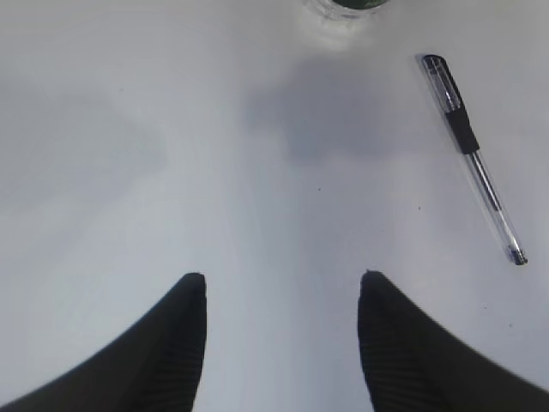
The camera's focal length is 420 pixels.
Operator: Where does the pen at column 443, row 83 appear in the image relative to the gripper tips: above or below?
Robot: above
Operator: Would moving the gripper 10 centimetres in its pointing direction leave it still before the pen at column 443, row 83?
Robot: yes
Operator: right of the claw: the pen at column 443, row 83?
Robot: yes
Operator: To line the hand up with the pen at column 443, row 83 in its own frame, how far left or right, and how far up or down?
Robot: 10.3 centimetres to the right and 4.0 centimetres up
